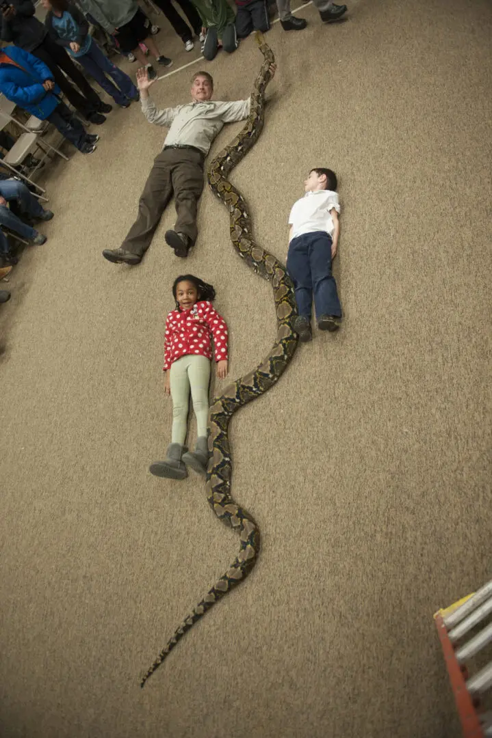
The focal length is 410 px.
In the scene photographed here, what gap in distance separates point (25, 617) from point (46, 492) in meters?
0.80

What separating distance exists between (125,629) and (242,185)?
11.3 feet

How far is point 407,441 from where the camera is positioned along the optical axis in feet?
7.15

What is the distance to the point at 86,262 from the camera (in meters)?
4.12

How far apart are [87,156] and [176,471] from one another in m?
4.45

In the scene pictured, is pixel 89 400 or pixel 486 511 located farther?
pixel 89 400

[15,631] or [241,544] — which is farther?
[15,631]

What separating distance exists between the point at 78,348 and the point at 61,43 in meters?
3.76

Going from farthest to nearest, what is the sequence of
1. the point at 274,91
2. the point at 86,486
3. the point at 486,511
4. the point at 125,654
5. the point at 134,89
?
the point at 134,89 → the point at 274,91 → the point at 86,486 → the point at 125,654 → the point at 486,511

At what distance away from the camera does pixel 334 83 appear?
367 centimetres

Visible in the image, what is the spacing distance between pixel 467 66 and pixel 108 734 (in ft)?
16.7

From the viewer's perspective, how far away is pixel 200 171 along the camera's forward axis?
12.6 ft

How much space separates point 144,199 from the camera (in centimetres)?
384

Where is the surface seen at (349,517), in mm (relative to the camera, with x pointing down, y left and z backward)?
(779, -541, -2127)

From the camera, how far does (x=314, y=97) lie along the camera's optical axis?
3715 millimetres

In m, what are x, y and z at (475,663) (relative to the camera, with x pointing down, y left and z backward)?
(1.18, -0.92, -1.63)

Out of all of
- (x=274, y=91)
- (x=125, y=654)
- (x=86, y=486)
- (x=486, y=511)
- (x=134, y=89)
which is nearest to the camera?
(x=486, y=511)

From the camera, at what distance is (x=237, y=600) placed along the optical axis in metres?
2.17

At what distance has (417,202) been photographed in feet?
9.27

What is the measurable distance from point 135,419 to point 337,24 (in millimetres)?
4287

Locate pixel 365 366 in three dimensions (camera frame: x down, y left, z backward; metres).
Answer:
(-0.01, -0.72, -2.46)

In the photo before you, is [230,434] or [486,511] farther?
[230,434]

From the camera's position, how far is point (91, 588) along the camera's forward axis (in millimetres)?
2541
